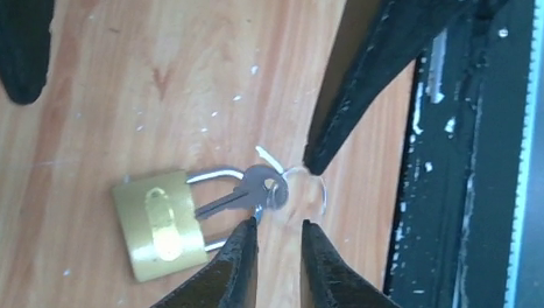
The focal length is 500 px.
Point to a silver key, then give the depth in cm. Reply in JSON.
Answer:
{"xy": [251, 194], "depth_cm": 37.5}

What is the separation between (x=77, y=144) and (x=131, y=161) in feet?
0.120

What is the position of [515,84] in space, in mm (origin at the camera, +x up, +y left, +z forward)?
(64, -227, 465)

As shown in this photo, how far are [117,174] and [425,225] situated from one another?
9.94 inches

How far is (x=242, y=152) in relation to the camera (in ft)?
1.238

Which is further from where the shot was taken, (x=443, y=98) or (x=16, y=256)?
(x=443, y=98)

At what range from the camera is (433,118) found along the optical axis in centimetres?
43.6

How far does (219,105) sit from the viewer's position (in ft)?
1.231

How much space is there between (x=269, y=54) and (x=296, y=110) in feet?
0.156

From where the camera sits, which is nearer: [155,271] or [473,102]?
[155,271]

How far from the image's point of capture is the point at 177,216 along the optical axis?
34.1 cm

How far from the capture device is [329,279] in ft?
0.322

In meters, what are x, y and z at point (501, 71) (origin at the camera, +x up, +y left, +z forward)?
(0.076, -0.212, 0.462)

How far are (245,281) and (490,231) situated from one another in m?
0.395

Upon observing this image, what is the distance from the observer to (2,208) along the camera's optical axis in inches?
12.69

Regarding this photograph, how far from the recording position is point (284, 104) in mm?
392

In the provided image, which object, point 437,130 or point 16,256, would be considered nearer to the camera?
point 16,256

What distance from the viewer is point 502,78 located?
18.15 inches
